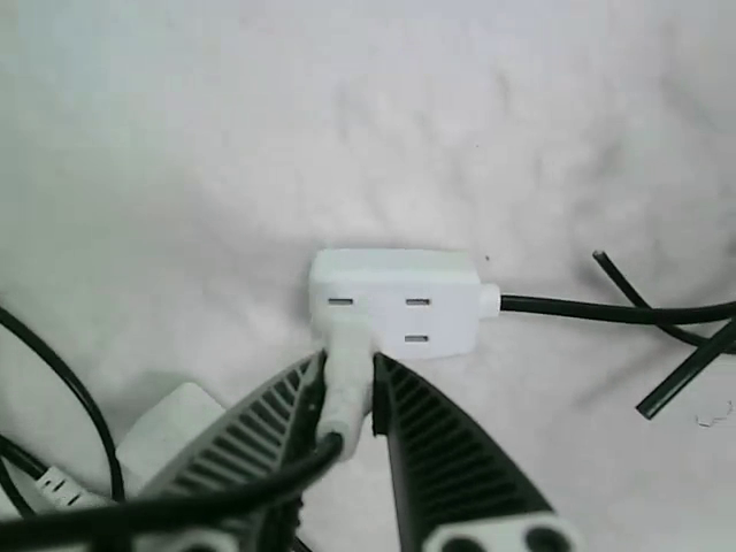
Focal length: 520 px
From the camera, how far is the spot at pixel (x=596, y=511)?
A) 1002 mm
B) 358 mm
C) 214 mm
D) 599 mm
C) 214 mm
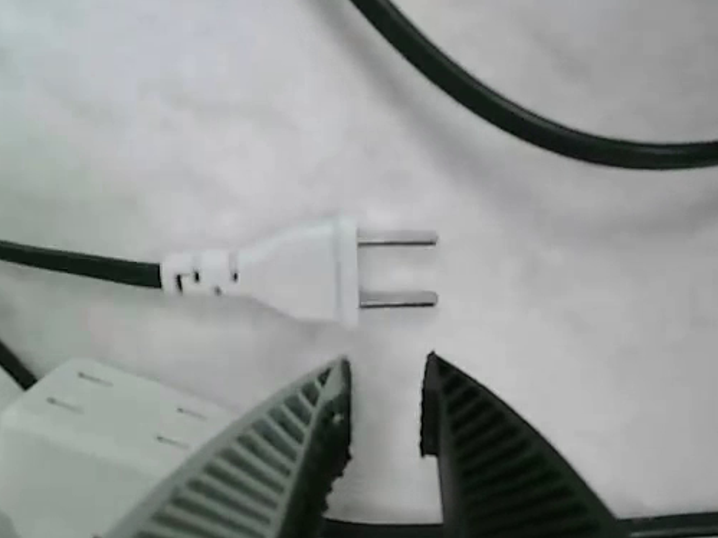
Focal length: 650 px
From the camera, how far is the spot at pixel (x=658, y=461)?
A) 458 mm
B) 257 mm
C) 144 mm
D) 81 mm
C) 144 mm
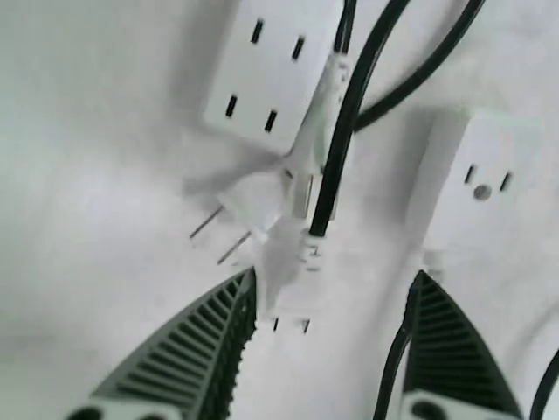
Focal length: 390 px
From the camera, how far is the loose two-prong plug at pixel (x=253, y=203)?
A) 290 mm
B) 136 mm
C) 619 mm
B) 136 mm
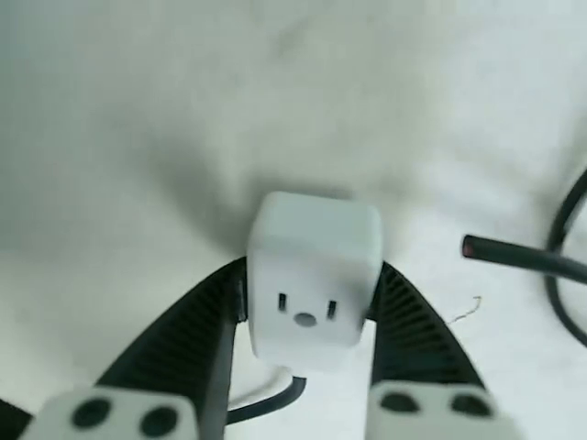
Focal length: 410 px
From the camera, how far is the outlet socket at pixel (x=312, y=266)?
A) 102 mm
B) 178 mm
A) 102 mm
